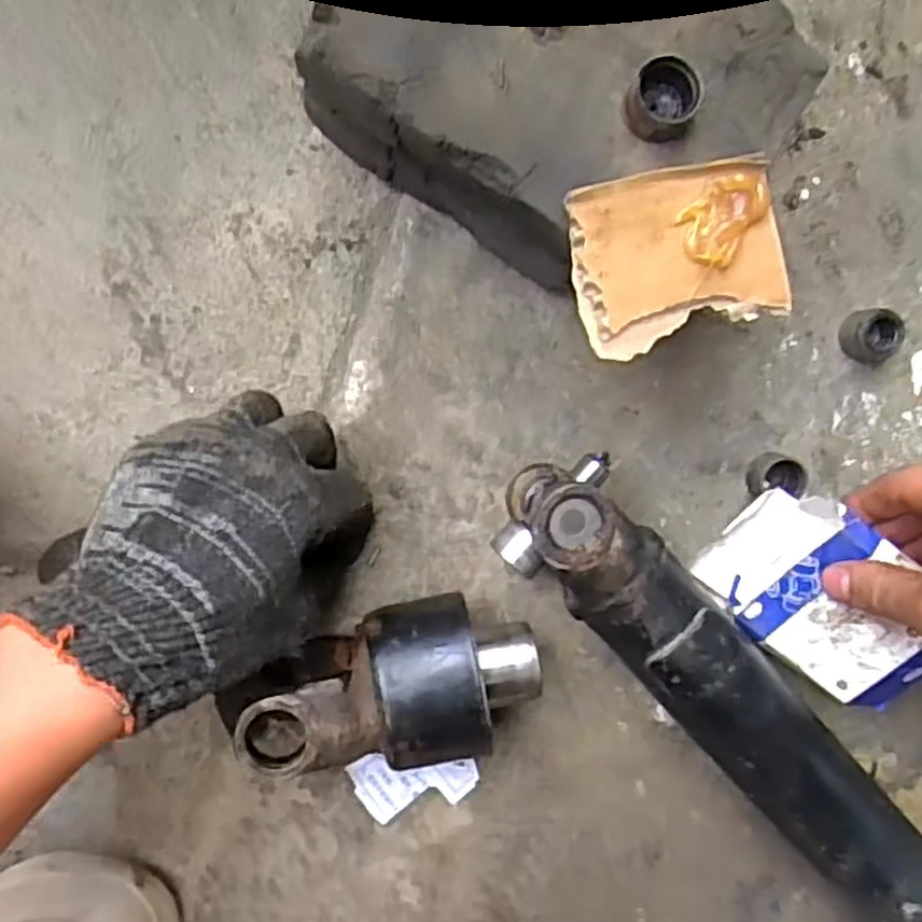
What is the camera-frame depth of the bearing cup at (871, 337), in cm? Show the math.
Edge pixels: (837, 335), (905, 335)
Physical size parallel to the image plane: about 3.3 cm
Size in the image = 905 - 837 = 68 px
Focal length: about 830 px
Depth = focal length * physical size / size in the image = 830 * 3.3 / 68 = 40.3 cm
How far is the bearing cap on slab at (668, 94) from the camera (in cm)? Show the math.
Edge pixels: (664, 55), (664, 143)
Physical size parallel to the image plane: about 3.0 cm
Size in the image = 143 - 55 = 88 px
Depth = focal length * physical size / size in the image = 830 * 3.0 / 88 = 28.3 cm
